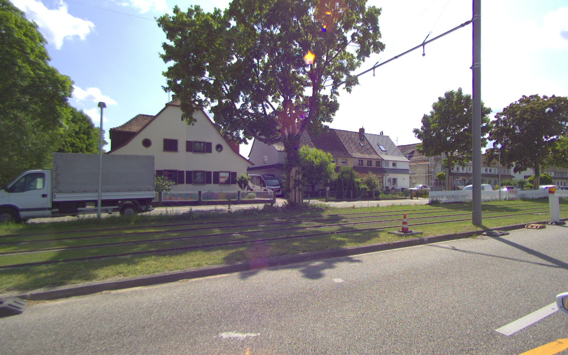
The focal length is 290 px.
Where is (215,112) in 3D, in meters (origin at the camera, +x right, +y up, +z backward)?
(-3.99, 3.67, -17.22)

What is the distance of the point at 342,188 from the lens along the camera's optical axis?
98.2ft

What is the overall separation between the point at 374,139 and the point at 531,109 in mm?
21908

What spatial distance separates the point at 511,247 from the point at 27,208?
16.0 meters

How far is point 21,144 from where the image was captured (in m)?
18.0

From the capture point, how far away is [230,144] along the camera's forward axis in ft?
98.2

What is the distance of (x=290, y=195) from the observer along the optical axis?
58.5ft

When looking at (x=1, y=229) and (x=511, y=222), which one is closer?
(x=1, y=229)

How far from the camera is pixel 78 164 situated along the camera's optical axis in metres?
12.3

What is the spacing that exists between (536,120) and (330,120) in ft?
90.8

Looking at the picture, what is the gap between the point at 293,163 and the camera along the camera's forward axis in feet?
58.1

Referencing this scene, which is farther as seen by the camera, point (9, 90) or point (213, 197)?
point (213, 197)

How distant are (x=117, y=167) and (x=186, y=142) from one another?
15259mm

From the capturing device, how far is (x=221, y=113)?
17.6 metres

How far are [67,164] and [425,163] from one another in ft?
177

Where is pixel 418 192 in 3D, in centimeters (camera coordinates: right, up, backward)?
(1825, -199, -3949)

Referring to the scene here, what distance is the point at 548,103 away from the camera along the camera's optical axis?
31.9 m

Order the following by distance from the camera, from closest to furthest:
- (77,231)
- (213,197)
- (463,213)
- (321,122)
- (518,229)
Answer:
(77,231)
(518,229)
(463,213)
(321,122)
(213,197)

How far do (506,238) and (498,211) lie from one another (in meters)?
9.75

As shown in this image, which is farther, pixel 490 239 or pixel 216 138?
pixel 216 138

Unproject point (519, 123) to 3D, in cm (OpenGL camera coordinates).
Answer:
(2928, 639, -3610)

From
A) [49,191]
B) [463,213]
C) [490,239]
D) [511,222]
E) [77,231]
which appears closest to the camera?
[490,239]

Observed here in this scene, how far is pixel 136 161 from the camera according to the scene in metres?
13.3
